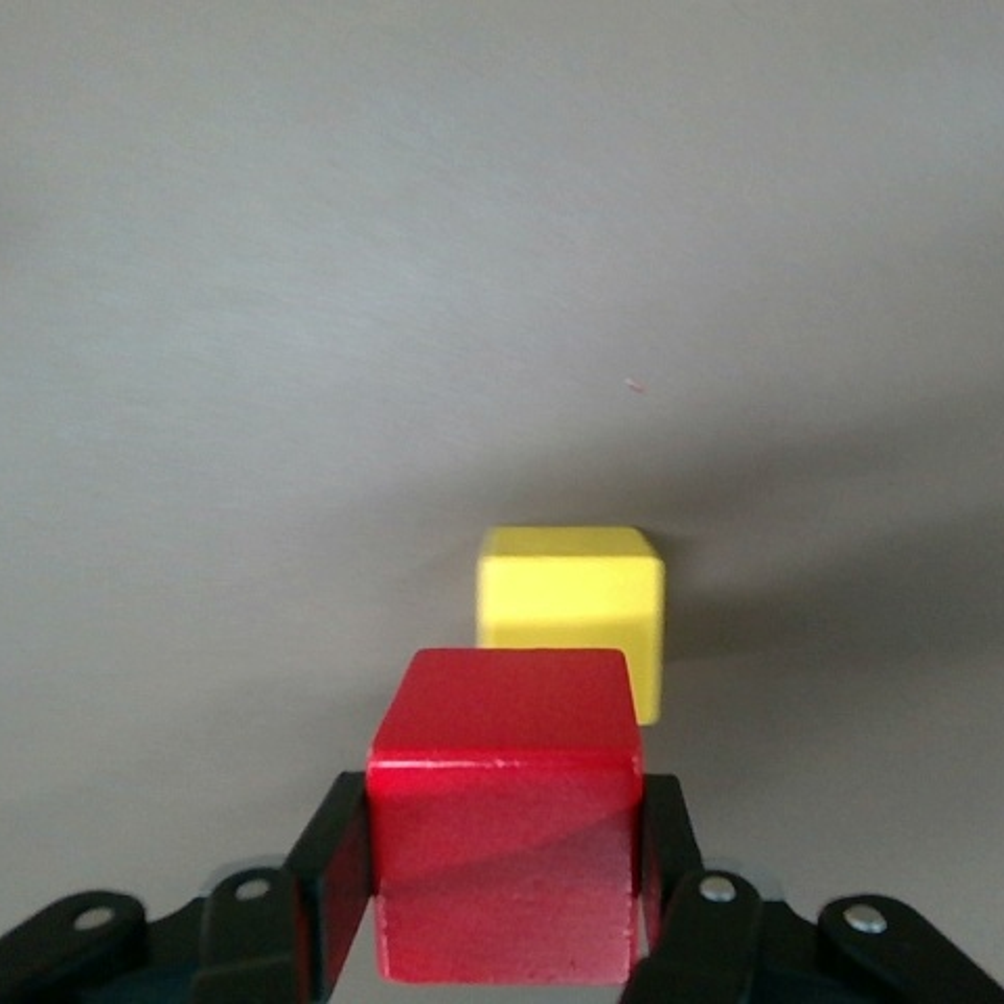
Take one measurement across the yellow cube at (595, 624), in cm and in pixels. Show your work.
True size ~ 5.3 cm
Endpoints: (476, 619), (664, 627)
Apparent size = sqrt((664 - 476)**2 + (627 - 619)**2) = 188 px
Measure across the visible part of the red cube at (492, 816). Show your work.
True size ~ 4.8 cm
Endpoints: (371, 816), (639, 816)
Apparent size = 639 - 371 = 268 px
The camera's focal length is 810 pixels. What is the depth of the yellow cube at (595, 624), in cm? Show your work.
Depth = focal length * true size / apparent size = 810 * 5.3 / 188 = 22.8 cm
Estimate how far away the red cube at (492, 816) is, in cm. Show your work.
Depth = focal length * true size / apparent size = 810 * 4.8 / 268 = 14.5 cm
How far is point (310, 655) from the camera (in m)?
0.272
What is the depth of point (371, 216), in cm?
24.9
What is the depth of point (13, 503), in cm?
25.9
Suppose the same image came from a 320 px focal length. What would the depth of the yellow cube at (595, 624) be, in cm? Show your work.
Depth = focal length * true size / apparent size = 320 * 5.3 / 188 = 9.0 cm
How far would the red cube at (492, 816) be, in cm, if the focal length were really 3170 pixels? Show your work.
Depth = focal length * true size / apparent size = 3170 * 4.8 / 268 = 56.8 cm
